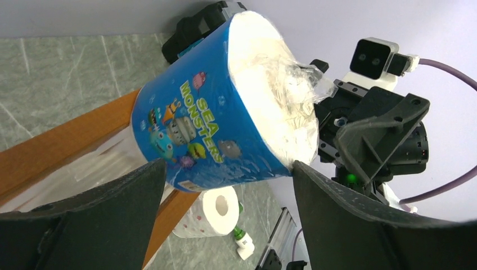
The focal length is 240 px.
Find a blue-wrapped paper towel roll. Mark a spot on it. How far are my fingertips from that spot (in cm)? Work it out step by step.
Where the fingertips would meet: at (227, 165), depth ~ 14.9 cm
Blue-wrapped paper towel roll: at (224, 119), depth ~ 13.1 cm
Forward = object depth - fingertip depth = 13.1 - 14.9 = -1.8 cm
Right of the fingertips ~ -0.1 cm
Down from the fingertips ~ -2.7 cm
Distance = sqrt(forward**2 + right**2 + down**2) = sqrt((-1.8)**2 + (-0.1)**2 + (-2.7)**2) = 3.2 cm
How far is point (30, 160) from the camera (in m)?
0.129
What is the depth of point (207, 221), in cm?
45.0
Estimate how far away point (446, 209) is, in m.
0.698
